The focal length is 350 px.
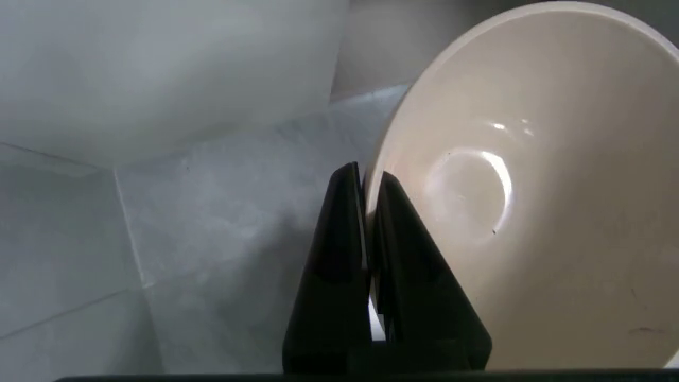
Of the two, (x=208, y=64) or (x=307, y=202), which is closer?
(x=208, y=64)

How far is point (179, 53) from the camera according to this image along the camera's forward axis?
1.001ft

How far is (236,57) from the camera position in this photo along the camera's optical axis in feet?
1.114

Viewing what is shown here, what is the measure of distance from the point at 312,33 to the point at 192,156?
1.282 feet

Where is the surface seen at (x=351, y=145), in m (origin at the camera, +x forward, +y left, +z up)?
(0.691, -0.025, 0.097)

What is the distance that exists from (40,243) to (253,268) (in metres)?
0.311

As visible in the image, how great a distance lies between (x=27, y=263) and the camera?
16.26 inches

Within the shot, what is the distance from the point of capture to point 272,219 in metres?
0.655

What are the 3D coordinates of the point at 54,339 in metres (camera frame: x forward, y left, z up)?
(0.437, 0.362, -0.183)

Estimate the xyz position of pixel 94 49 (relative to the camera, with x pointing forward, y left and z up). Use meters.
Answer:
(0.265, 0.188, 0.112)

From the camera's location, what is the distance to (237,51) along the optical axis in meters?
0.329

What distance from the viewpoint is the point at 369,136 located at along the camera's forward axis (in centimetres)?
70.1

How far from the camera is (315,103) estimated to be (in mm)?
549

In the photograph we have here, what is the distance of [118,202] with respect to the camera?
609 mm

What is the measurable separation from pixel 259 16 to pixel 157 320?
0.576 metres

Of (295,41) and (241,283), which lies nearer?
(295,41)

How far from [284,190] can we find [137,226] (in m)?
0.271

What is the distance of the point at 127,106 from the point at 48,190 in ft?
0.677

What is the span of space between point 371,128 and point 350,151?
0.065 m

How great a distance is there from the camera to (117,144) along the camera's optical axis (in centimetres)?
47.0
